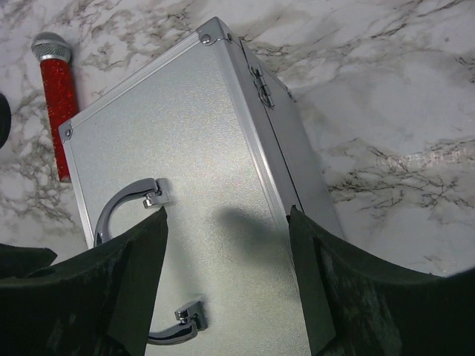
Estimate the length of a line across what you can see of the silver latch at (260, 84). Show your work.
True span ≈ 2.9 cm
Edges: (255, 67), (268, 107)
Span in the image = √((268 − 255)² + (107 − 67)²) = 42 px
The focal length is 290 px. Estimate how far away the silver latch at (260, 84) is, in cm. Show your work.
Depth = focal length × true span ÷ span in the image = 290 × 2.9 ÷ 42 = 20.0 cm
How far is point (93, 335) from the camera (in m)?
0.073
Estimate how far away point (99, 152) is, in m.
0.213
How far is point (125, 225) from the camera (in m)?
0.203
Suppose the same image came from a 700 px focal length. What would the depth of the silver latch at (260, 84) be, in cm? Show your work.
Depth = focal length × true span ÷ span in the image = 700 × 2.9 ÷ 42 = 48.3 cm
